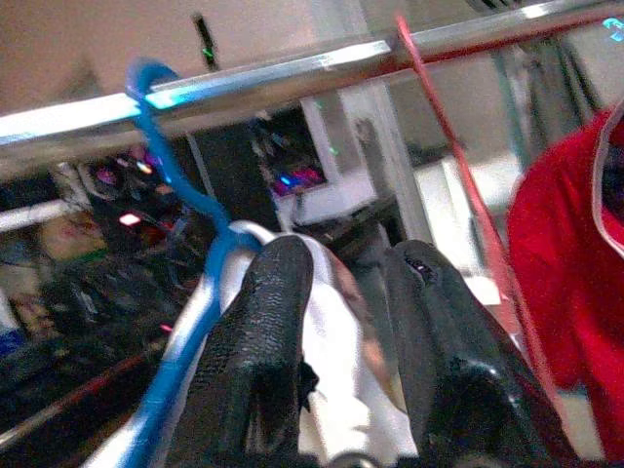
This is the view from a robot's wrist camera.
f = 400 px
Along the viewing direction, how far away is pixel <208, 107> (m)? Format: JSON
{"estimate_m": 0.170}
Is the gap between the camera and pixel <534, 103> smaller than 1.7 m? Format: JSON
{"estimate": true}
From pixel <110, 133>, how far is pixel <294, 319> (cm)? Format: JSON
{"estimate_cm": 12.9}
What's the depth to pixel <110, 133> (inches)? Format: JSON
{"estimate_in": 6.2}
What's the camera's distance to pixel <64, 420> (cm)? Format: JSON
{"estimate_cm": 54.0}
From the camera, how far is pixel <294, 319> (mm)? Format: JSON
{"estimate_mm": 70}
